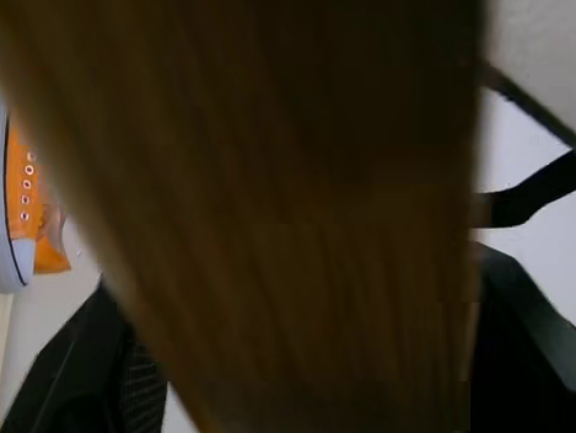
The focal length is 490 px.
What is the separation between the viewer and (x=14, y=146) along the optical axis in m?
0.44

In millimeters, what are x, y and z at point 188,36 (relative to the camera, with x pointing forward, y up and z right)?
(50, 19, -10)

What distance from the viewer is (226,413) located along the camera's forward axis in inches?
2.63

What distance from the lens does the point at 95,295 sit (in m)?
0.07

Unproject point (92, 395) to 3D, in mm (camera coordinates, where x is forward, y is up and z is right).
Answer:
(58, -22, -24)

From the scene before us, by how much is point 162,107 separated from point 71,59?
0.01m

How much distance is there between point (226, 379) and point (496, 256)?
1.80 inches

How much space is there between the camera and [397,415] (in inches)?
2.61

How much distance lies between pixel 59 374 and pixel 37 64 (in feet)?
0.13

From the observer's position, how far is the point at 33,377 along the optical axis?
0.06m

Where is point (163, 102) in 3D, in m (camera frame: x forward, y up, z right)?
(0.053, 0.013, -0.014)

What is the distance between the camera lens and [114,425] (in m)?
0.06

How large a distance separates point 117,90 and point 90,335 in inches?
1.37

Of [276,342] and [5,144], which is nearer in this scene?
[276,342]

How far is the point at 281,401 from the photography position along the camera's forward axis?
0.213 ft

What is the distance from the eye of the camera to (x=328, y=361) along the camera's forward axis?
61mm

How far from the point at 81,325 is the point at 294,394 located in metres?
0.03

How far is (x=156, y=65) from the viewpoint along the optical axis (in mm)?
51

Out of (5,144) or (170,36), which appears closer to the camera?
(170,36)
